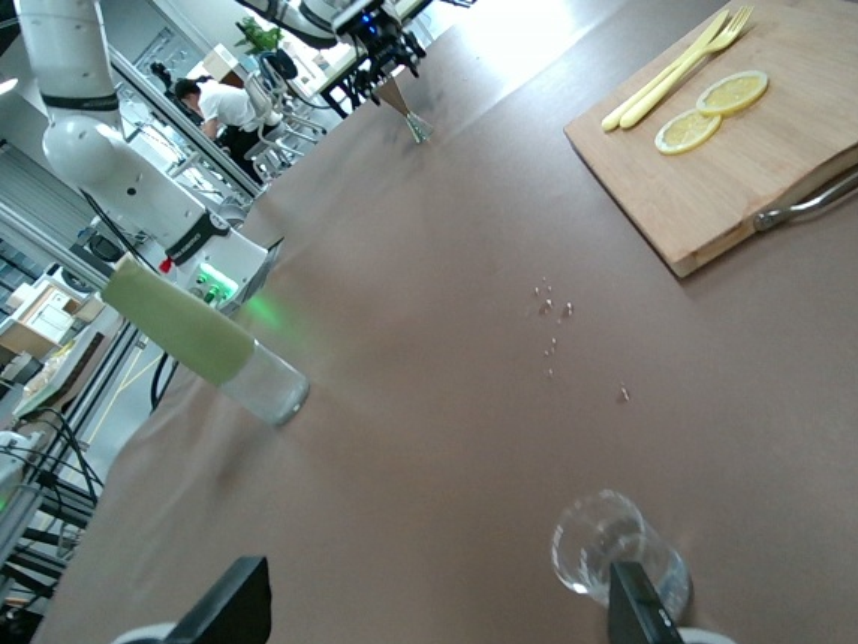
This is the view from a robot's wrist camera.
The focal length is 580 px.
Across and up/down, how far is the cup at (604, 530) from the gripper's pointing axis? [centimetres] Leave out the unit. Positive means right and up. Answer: (+8, -6)
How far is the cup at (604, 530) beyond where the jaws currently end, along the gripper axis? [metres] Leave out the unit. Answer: 0.16
